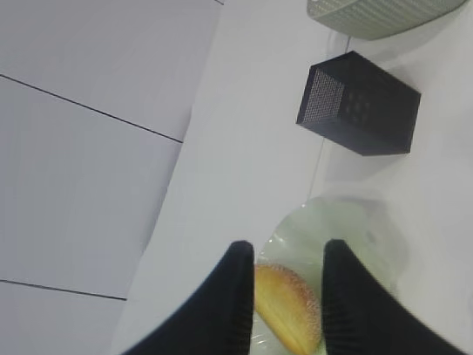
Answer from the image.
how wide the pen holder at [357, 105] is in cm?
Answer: 12.9
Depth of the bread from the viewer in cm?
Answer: 45.9
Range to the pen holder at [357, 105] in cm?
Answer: 42.8
